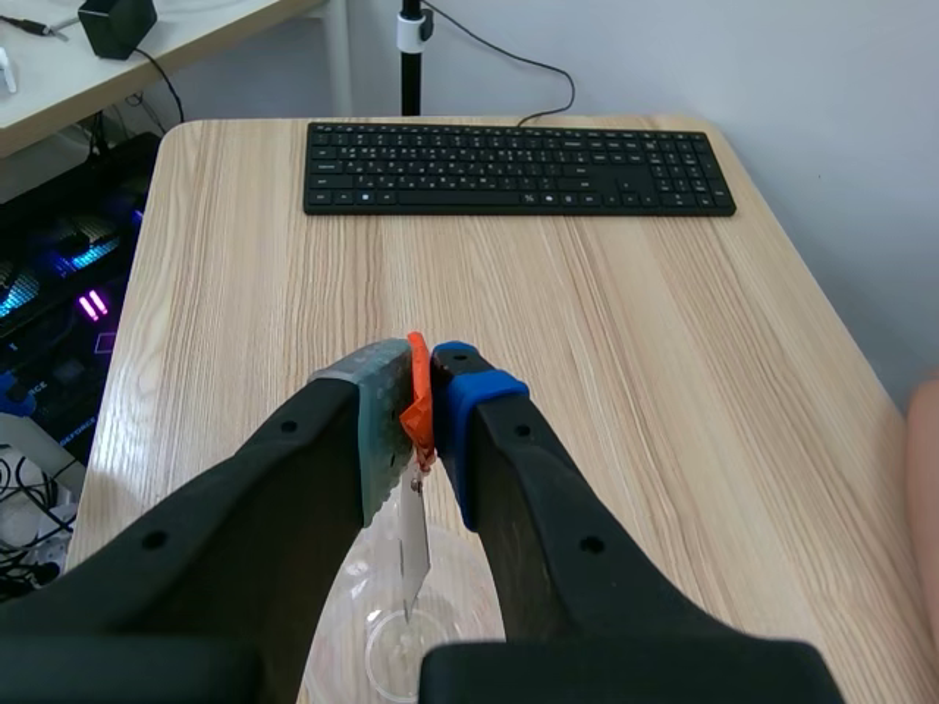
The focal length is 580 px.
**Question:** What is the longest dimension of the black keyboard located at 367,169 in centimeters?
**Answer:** 41.0

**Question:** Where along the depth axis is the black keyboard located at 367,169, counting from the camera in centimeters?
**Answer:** 53.2

